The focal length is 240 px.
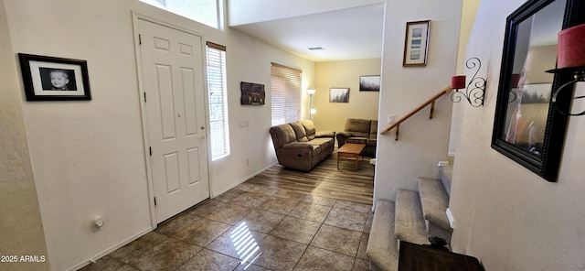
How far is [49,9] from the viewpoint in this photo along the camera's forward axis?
1.82 m

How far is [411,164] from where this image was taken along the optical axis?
2926mm

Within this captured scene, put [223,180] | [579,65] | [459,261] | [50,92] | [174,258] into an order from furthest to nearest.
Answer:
[223,180], [174,258], [50,92], [459,261], [579,65]

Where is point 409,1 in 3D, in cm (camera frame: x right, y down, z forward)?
(130, -148, 267)

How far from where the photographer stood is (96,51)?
2121 millimetres

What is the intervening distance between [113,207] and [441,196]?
3212 millimetres

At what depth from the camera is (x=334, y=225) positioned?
2809 millimetres

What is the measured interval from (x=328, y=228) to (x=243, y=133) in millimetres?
2199

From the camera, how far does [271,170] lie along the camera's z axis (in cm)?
493

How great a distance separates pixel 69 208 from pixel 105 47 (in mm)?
1431

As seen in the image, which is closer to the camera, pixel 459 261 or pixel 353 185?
pixel 459 261

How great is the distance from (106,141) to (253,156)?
2.52m

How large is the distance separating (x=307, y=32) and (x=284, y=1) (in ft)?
2.63

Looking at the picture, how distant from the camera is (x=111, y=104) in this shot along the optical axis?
2.26m

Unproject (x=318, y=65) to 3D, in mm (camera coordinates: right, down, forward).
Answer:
(781, -2095, 7219)

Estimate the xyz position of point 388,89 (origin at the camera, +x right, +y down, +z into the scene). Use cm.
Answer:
(115, -55, 288)

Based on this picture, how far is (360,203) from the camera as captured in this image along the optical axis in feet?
11.2

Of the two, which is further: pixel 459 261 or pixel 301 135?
pixel 301 135

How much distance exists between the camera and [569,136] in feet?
2.30

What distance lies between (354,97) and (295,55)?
7.11 ft

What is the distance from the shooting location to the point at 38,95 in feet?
5.91

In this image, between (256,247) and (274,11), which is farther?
(274,11)

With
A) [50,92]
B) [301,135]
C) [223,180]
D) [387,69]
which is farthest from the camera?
[301,135]
